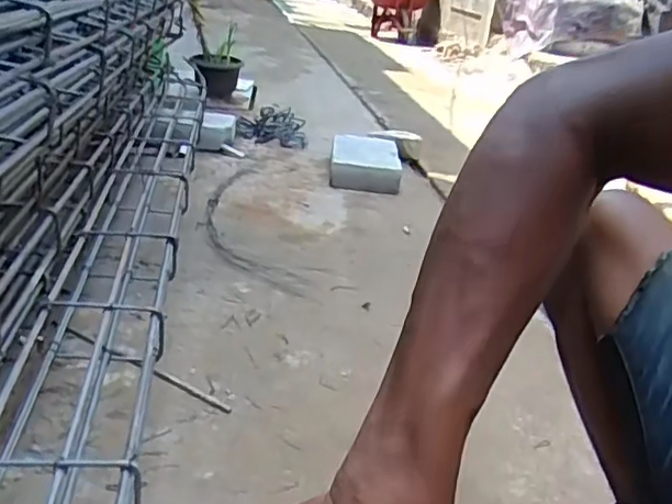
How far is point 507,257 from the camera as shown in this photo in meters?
0.312

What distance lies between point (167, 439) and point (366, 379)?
0.286 metres

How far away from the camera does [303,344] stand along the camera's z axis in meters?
1.018

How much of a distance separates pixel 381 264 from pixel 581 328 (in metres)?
0.778

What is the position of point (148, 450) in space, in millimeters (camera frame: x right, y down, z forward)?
(-217, 231, 764)

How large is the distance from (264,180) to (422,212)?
415 mm

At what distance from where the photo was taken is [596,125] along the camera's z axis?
311 millimetres

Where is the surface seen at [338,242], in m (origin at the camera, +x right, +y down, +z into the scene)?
(0.006, -0.021, 1.384)

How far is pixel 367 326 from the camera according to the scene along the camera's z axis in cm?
108.5

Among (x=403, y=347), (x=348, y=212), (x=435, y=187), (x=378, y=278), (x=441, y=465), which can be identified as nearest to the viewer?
(x=441, y=465)

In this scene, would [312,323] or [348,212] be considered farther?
[348,212]

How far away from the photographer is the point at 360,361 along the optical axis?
97.4 cm

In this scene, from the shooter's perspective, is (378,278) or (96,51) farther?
(378,278)

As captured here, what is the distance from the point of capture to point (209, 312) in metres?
1.079

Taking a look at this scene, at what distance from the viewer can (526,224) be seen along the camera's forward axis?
314 millimetres

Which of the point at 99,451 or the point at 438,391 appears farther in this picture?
the point at 99,451

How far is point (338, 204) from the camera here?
162.0cm

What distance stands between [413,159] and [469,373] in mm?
1744

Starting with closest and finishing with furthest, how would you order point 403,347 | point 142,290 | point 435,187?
point 403,347 → point 142,290 → point 435,187

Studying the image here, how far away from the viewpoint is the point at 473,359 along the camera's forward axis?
30.0 cm

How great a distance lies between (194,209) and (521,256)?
1.178m

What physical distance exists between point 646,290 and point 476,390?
0.258 m

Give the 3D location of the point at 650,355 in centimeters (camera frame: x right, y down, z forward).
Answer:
(23.1, 7.6, 47.6)
